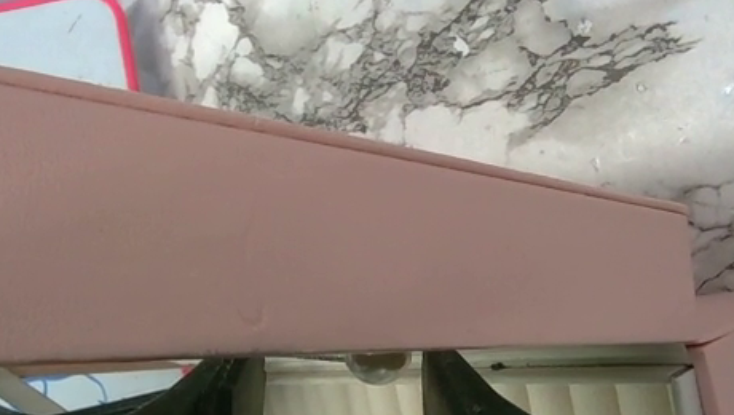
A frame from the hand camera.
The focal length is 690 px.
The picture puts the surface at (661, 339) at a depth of 13.2 cm.
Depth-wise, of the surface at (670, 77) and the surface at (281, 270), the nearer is the surface at (281, 270).
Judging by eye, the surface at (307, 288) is 9.0 cm from the camera.
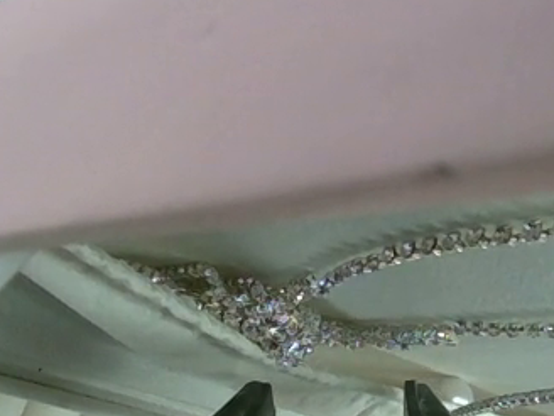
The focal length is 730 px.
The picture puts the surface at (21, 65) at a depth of 9.4 cm.
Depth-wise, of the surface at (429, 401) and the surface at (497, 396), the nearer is the surface at (429, 401).
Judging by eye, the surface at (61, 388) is 16.4 cm from the camera.
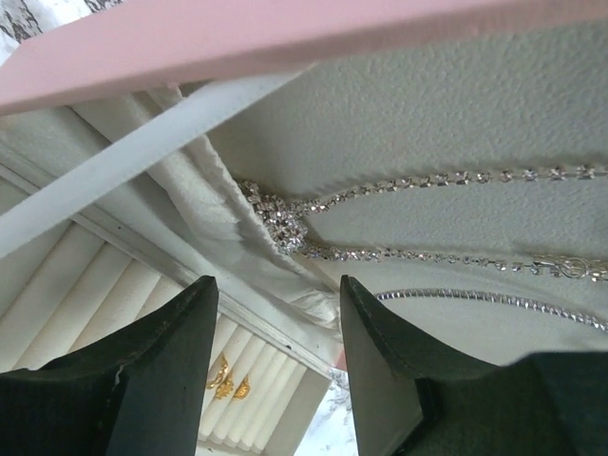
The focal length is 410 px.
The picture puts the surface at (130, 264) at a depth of 15.0 cm.
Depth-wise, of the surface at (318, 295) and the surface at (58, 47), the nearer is the surface at (58, 47).
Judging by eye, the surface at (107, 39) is 7.4 cm from the camera.
